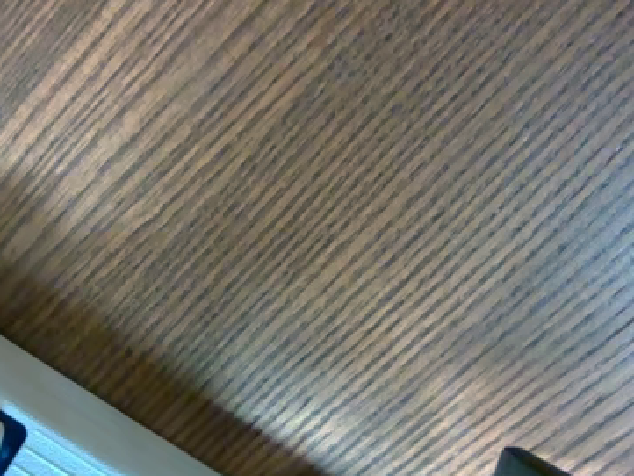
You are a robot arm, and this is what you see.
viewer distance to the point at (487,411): 11.5 centimetres.
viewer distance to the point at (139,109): 10.4 centimetres.
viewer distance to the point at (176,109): 10.5 centimetres.
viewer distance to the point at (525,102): 10.6 centimetres.
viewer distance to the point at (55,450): 9.3 centimetres.
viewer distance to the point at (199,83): 10.4 centimetres.
